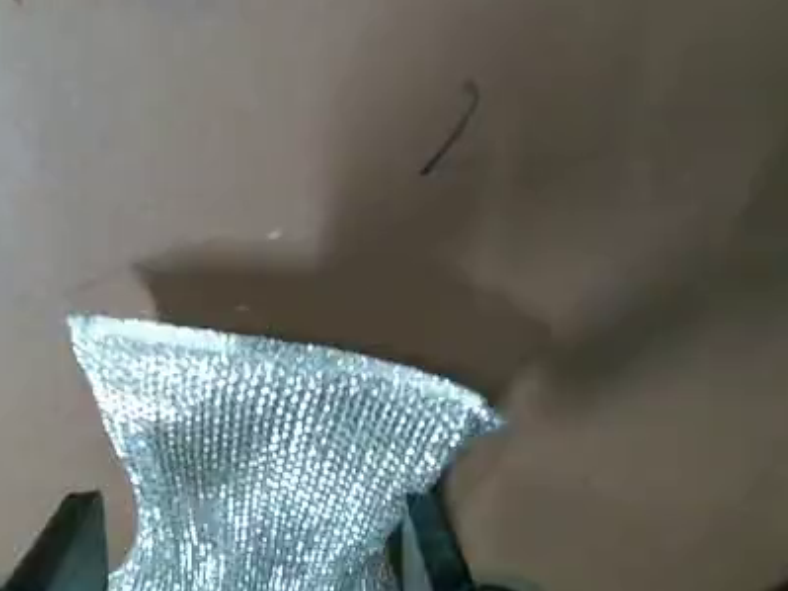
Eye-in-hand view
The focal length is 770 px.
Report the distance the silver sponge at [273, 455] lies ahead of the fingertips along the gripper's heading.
Projected onto the approach axis, the distance from the fingertips to the silver sponge at [273, 455] comes to 0.012 metres.
